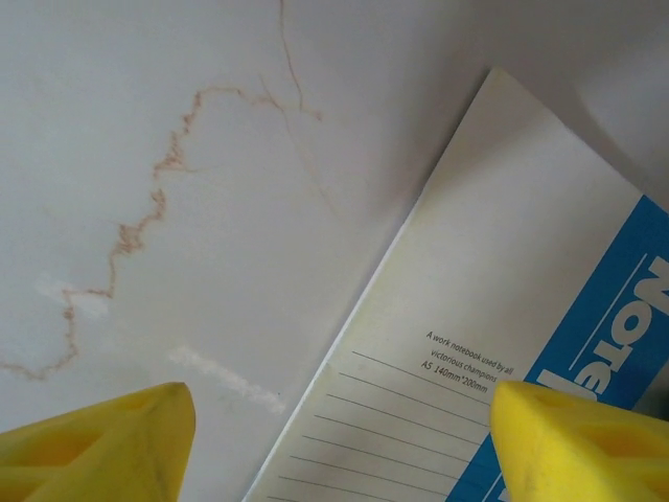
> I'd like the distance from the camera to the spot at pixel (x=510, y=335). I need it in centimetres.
15.0
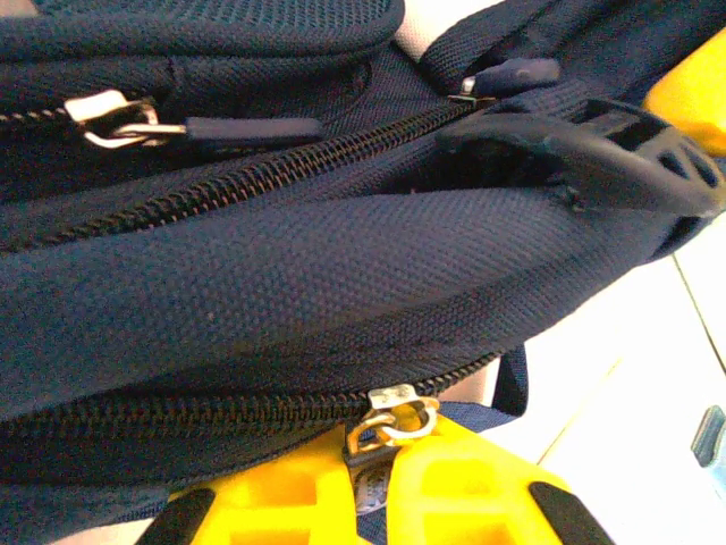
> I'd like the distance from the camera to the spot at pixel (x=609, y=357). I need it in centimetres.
30.0
